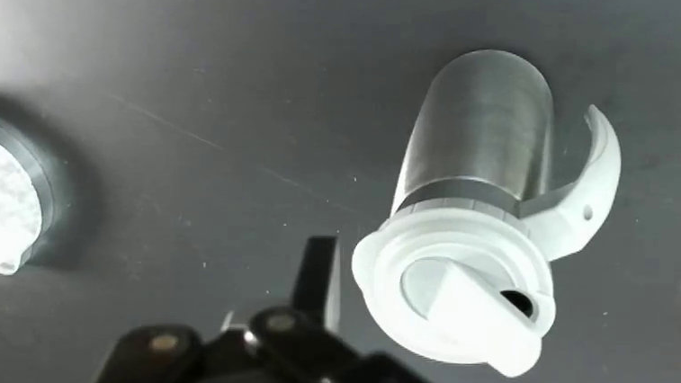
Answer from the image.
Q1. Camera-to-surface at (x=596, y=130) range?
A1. 33.4 centimetres.

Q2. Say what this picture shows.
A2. A silver metal container with a white lid and curved white handle lies on a dark grey surface, with part of a dark gripper at the bottom and a round object partly visible at the left edge.

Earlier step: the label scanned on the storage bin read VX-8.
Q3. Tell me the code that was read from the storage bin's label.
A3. VX-8

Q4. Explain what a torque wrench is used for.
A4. It is used to tighten a bolt or nut to a specific torque.

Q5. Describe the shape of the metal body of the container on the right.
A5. It is a cylinder with a rounded end.

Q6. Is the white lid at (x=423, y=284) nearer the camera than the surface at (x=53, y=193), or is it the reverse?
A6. The white lid at (x=423, y=284).

